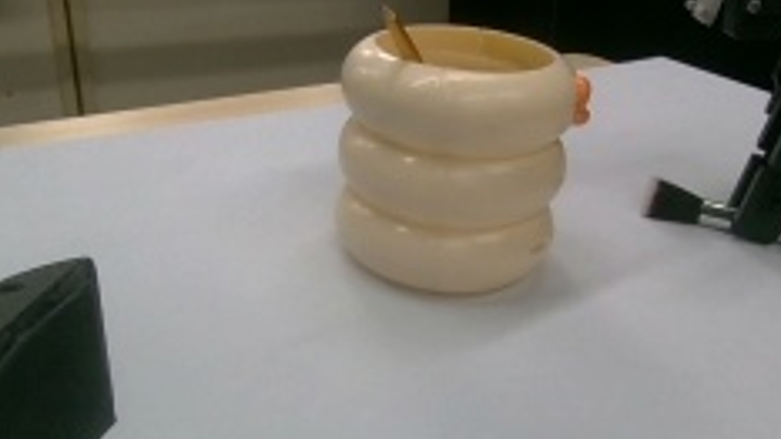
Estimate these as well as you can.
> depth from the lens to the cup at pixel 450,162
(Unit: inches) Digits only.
11.4
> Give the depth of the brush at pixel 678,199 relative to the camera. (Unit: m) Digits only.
0.399
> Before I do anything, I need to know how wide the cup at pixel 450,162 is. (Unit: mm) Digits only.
96
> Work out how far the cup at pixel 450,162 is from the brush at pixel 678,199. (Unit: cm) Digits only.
17.4
